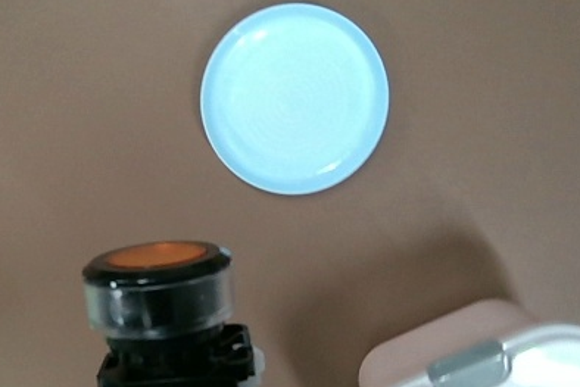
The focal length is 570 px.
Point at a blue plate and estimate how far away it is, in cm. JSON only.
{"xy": [295, 100], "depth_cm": 58.2}
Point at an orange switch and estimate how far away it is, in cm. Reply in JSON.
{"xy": [168, 378], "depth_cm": 13.1}
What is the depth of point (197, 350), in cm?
13.4
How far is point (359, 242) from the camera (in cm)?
61.8
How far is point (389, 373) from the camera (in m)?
0.546
